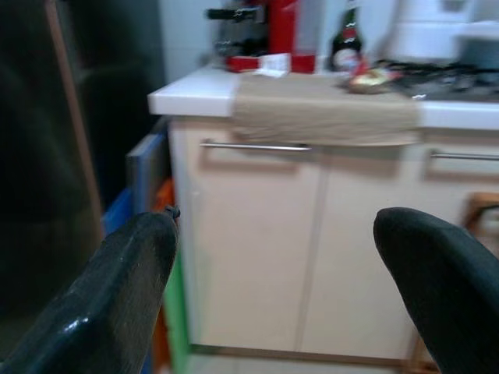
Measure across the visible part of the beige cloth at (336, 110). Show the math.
True size: about 32.3 cm
Endpoints: (234, 106), (418, 114)
Apparent size = sqrt((418 - 234)^2 + (114 - 106)^2) = 184 px
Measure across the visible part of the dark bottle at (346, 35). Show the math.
True size: about 6.8 cm
Endpoints: (337, 33), (360, 38)
Apparent size = sqrt((360 - 337)^2 + (38 - 33)^2) = 24 px
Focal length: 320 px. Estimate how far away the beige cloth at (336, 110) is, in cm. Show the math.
Depth = focal length * true size / apparent size = 320 * 32.3 / 184 = 56.2 cm
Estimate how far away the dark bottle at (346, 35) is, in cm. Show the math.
Depth = focal length * true size / apparent size = 320 * 6.8 / 24 = 90.7 cm
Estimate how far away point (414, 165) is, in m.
0.615
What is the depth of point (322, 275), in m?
0.761
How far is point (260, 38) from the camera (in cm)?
96.6
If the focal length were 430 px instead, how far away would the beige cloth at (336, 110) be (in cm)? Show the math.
Depth = focal length * true size / apparent size = 430 * 32.3 / 184 = 75.5 cm
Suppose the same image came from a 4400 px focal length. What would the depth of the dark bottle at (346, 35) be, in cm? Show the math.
Depth = focal length * true size / apparent size = 4400 * 6.8 / 24 = 1246.7 cm
